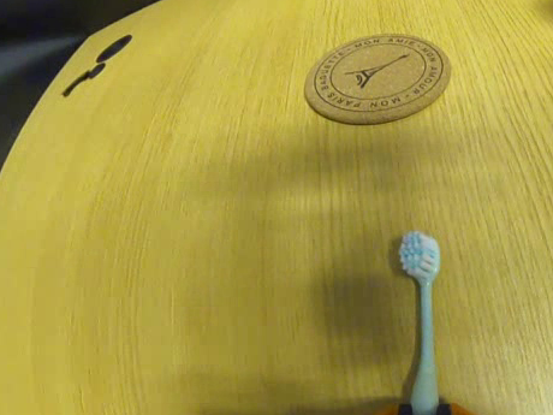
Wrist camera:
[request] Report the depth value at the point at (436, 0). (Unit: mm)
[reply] 250 mm
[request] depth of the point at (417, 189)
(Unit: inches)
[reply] 6.7 in
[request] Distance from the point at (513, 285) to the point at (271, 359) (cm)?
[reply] 11.1 cm
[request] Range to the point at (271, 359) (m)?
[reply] 0.157 m
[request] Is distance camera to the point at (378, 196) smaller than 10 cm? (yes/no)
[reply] no
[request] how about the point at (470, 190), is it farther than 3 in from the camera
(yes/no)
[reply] yes
